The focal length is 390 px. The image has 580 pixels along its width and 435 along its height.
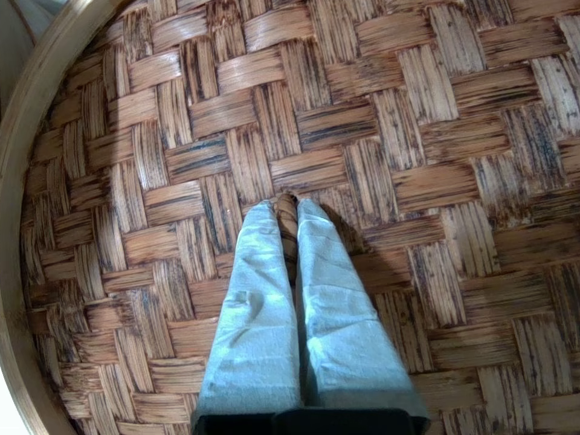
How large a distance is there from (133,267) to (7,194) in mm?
68

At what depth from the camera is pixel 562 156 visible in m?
0.12

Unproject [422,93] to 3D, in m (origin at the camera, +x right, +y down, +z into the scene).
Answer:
(0.041, -0.039, 0.126)

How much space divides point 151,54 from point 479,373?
15.6 centimetres

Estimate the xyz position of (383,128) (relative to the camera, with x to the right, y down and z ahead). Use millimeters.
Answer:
(29, -28, 127)

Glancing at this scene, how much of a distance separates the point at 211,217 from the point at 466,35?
0.10 metres

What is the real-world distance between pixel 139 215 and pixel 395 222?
0.297ft

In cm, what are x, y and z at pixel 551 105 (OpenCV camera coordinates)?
(7.7, -3.3, 12.3)

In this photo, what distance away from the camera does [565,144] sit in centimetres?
12.1

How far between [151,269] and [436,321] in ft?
0.32

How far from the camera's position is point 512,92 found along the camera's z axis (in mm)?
124

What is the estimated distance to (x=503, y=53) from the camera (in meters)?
0.13

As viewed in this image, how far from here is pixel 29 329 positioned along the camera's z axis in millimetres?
158

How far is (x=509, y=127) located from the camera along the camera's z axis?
0.12 m

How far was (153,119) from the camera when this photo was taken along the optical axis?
0.465 ft

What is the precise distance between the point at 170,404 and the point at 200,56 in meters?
0.13

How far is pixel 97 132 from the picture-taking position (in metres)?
0.15

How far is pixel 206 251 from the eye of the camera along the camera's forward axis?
0.443 feet
